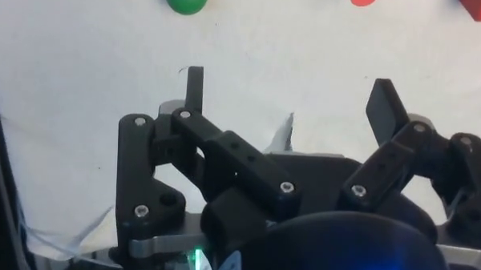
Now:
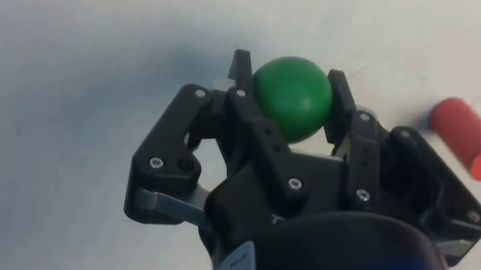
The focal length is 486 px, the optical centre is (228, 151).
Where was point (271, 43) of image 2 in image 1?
out of view
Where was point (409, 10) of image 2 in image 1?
out of view
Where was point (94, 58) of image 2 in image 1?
out of view
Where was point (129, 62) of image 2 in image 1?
out of view
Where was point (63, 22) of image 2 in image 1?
out of view
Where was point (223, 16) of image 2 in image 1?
out of view
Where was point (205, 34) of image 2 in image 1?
out of view
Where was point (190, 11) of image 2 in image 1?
out of view
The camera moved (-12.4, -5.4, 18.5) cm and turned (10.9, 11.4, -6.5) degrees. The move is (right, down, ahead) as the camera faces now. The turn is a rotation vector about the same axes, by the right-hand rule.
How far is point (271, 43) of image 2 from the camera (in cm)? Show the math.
Match in image 1: out of view, so can't triangulate
Estimated depth ≈ 30.8 cm
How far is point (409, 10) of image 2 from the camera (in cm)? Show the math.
Match in image 1: out of view, so can't triangulate
Estimated depth ≈ 30.6 cm
